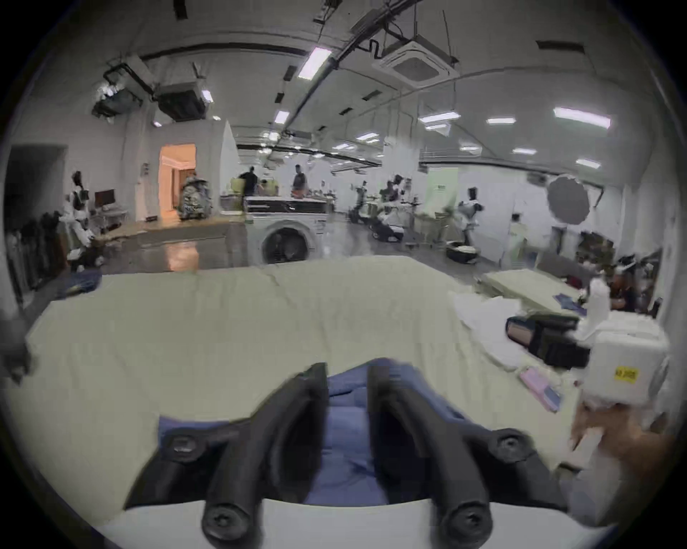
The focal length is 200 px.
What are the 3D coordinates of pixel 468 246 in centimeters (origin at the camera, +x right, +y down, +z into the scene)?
(252.2, -57.2, 362.5)

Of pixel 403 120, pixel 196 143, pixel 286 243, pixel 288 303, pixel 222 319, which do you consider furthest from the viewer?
pixel 403 120

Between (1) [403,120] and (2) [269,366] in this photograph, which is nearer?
(2) [269,366]

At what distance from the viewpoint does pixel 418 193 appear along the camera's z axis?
21.904 ft

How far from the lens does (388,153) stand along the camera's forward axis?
20.330 ft

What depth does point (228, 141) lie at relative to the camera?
4986 mm

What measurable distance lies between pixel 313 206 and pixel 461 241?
376.1 centimetres

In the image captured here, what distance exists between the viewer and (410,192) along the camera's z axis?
655.5 centimetres

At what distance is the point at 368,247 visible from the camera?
13.154 ft

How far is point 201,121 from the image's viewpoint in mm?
3734

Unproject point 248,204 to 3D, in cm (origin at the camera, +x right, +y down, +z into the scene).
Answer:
(-64.1, -47.2, 121.9)

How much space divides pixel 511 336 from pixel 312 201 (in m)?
1.410

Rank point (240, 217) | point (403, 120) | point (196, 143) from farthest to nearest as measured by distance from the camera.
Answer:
point (403, 120) → point (196, 143) → point (240, 217)

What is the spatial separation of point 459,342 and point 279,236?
1334 mm

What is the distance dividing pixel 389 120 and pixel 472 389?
7.962 m

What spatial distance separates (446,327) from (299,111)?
23.991 feet

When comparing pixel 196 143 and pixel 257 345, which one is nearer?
pixel 257 345

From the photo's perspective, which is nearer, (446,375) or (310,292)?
(446,375)

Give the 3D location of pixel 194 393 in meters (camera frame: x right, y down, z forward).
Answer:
(-0.277, 0.220, 0.267)

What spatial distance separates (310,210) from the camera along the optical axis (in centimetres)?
142.5

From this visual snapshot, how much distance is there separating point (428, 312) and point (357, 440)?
48.9 cm

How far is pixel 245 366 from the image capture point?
0.363 m

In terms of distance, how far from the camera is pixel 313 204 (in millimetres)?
1424
